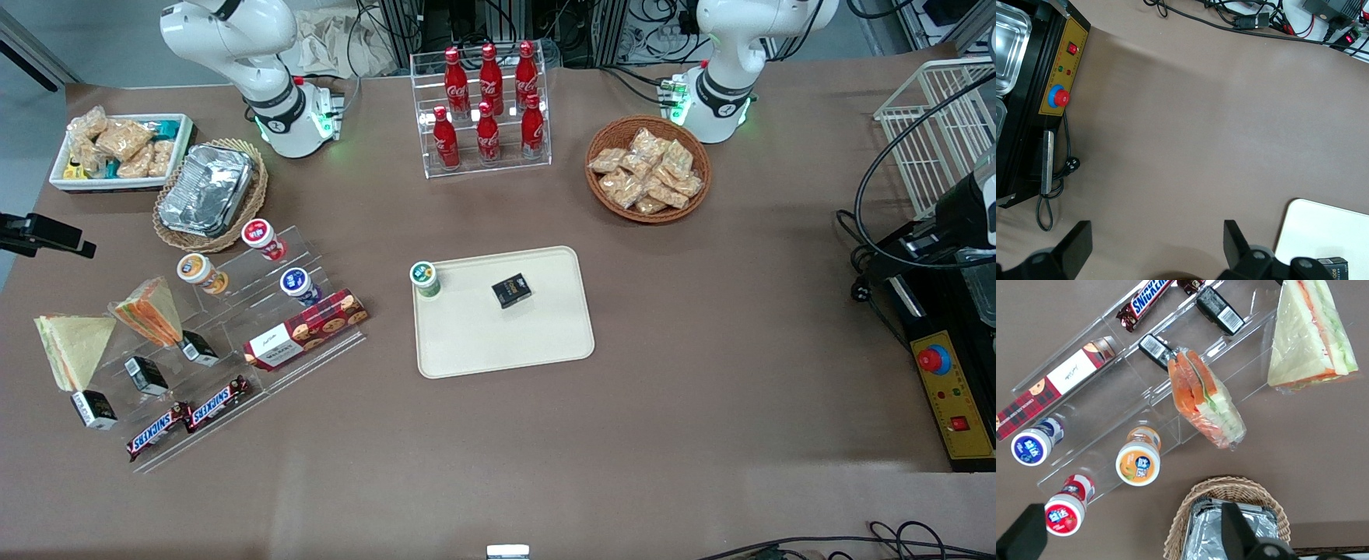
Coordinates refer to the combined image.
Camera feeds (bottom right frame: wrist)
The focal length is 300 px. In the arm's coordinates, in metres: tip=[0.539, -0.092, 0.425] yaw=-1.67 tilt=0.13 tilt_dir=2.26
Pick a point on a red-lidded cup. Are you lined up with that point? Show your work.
Red-lidded cup: pixel (1063, 511)
Spot straight below the gripper: (1171, 381)
Offset right in the image ≈ -0.133 m
Offset up in the image ≈ -0.136 m
Image right, in the arm's axes = (cos(yaw), sin(yaw)) = (cos(-1.67), sin(-1.67)) = (-0.099, -0.995)
Image up, in the arm's axes = (-sin(yaw), cos(yaw)) = (0.995, -0.099)
Move = offset right × image right + offset up × image up = -0.133 × (-0.099, -0.995) + (-0.136) × (0.995, -0.099) = (-0.122, 0.146) m
Goal = tip + move = (0.539, -0.092) + (-0.122, 0.146) = (0.417, 0.054) m
Distance to move = √((-0.122)² + 0.146²) = 0.190 m
Lined up (within 0.02 m)? 0.190 ≥ 0.02, so no
